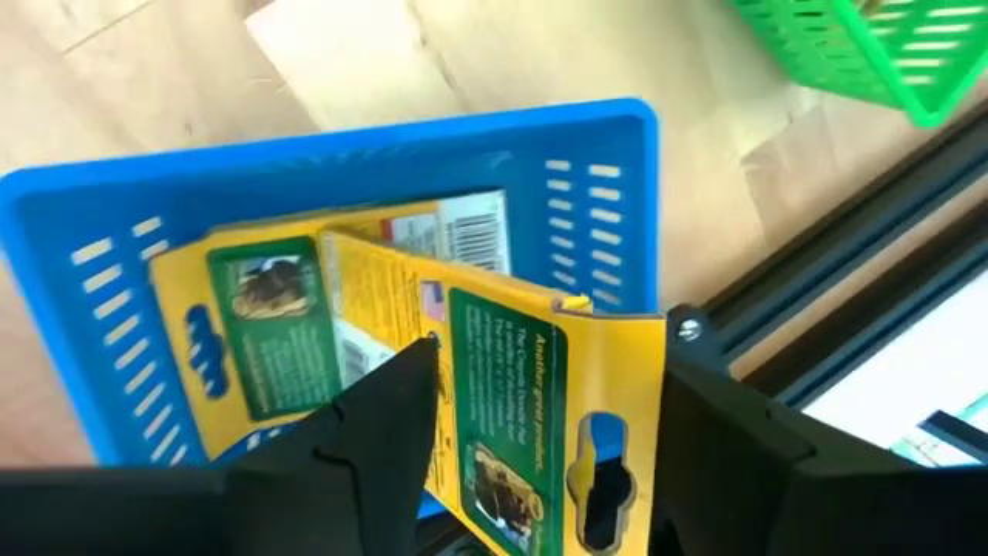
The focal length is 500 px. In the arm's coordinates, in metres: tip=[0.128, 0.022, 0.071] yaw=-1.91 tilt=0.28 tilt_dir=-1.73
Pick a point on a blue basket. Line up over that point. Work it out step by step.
Blue basket: pixel (94, 215)
Going straight down, the gripper lands at: (541, 361)
Gap right in the image ≈ -0.097 m
Gap up in the image ≈ 0.028 m
Image right, in the arm's axes = (cos(yaw), sin(yaw)) = (cos(-1.91), sin(-1.91)) = (-0.333, -0.943)
Image up, in the arm's axes = (-sin(yaw), cos(yaw)) = (0.943, -0.333)
Move = gap right × image right + gap up × image up = -0.097 × (-0.333, -0.943) + 0.028 × (0.943, -0.333) = (0.059, 0.082) m
New position = tip + move = (0.128, 0.022) + (0.059, 0.082) = (0.187, 0.104) m
Distance to move = √(0.059² + 0.082²) = 0.101 m
Lined up before moving (within 0.02 m)? 0.101 ≥ 0.02, so no
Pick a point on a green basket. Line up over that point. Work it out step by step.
Green basket: pixel (923, 59)
Going straight down, the gripper lands at: (541, 361)
Gap right in the image ≈ 0.164 m
Gap up in the image ≈ 0.071 m
Image right, in the arm's axes = (cos(yaw), sin(yaw)) = (cos(-1.91), sin(-1.91)) = (-0.333, -0.943)
Image up, in the arm's axes = (-sin(yaw), cos(yaw)) = (0.943, -0.333)
Move = gap right × image right + gap up × image up = 0.164 × (-0.333, -0.943) + 0.071 × (0.943, -0.333) = (0.012, -0.178) m
New position = tip + move = (0.128, 0.022) + (0.012, -0.178) = (0.140, -0.156) m
Distance to move = √(0.012² + (-0.178)²) = 0.178 m
Lined up before moving (within 0.02 m)? 0.178 ≥ 0.02, so no
